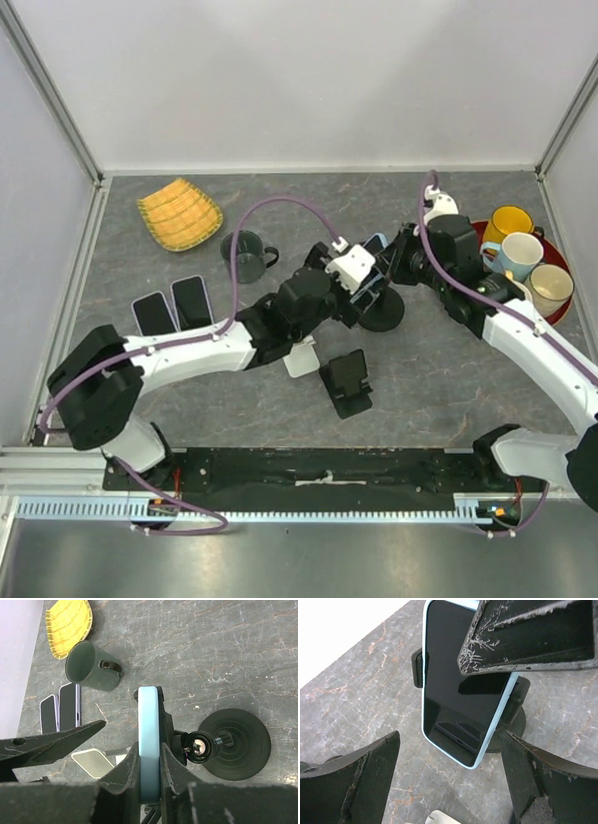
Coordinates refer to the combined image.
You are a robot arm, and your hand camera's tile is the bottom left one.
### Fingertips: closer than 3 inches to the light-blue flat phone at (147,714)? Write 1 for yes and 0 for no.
1

